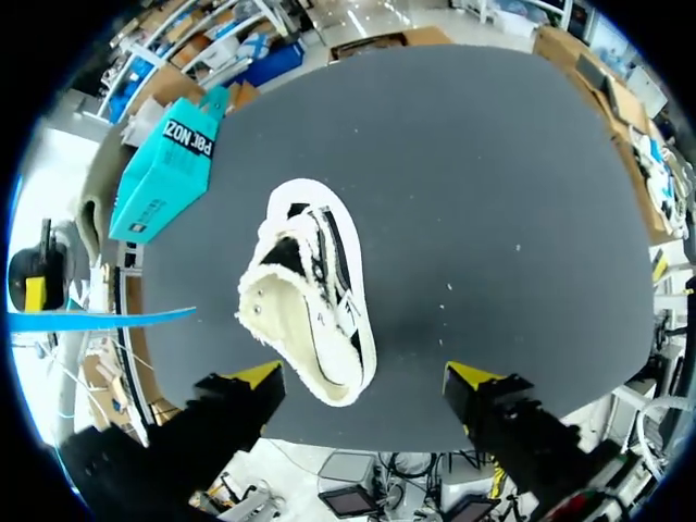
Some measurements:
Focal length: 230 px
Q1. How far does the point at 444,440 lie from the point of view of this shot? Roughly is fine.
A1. ~22cm

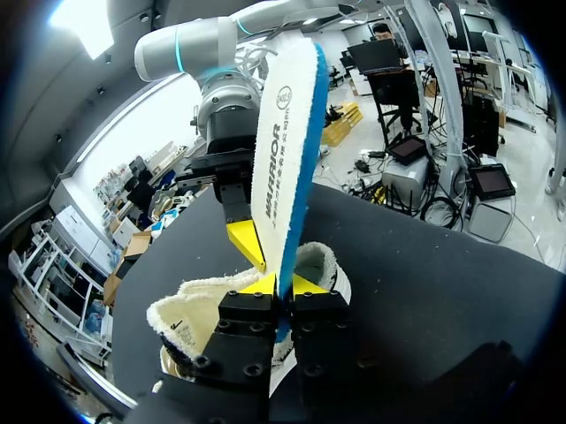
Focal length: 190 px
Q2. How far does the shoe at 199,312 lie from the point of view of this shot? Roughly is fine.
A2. ~12cm

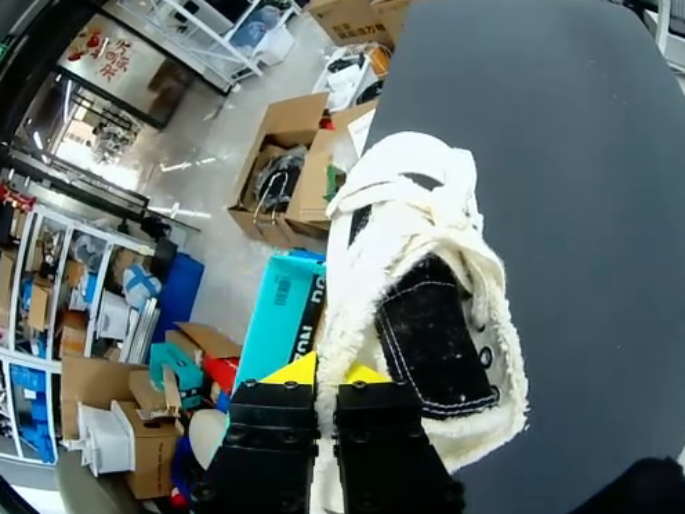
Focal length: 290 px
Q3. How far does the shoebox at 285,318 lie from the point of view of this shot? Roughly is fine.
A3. ~40cm

